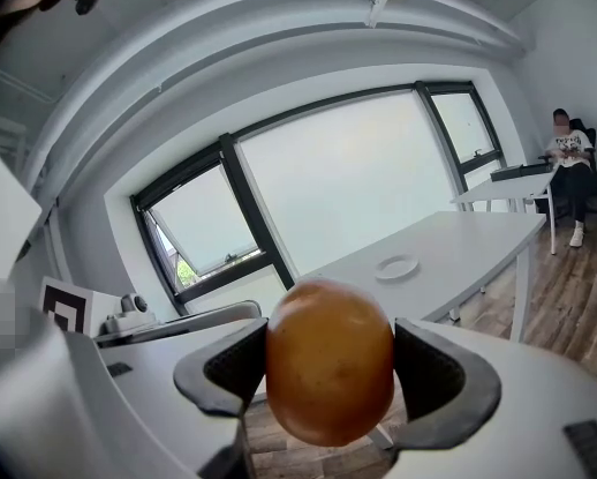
How much farther off is point (204, 291) than the round orange-brown food at (330, 361)?
(A) 114.1 cm
(B) 164.8 cm
(C) 238.0 cm
(D) 343.8 cm
Answer: (A)
Could you estimate how far point (276, 105) is from the camera?
(A) 183.9 cm
(B) 360.8 cm
(C) 93.8 cm
(D) 47.8 cm
Answer: (C)
Guess how far point (208, 154) is from the lens.
(A) 109.1 cm
(B) 66.5 cm
(C) 179.0 cm
(D) 293.6 cm
Answer: (A)
Point (256, 110) is how far from the camera?
(A) 168.0 cm
(B) 91.6 cm
(C) 27.2 cm
(D) 49.9 cm
Answer: (B)
Which is farther from the spot the photo was taken from, point (391, 199) or point (216, 114)?
(A) point (391, 199)
(B) point (216, 114)
Answer: (A)
